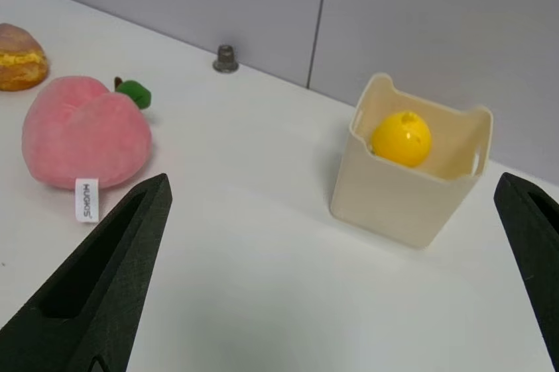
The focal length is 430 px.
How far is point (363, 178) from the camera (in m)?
0.40
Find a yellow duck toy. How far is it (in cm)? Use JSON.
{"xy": [402, 138], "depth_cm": 39.1}
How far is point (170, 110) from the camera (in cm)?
53.8
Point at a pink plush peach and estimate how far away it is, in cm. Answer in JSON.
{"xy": [86, 134], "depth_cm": 39.5}
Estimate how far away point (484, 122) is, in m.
0.42
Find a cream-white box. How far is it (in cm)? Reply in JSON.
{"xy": [396, 207], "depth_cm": 40.9}
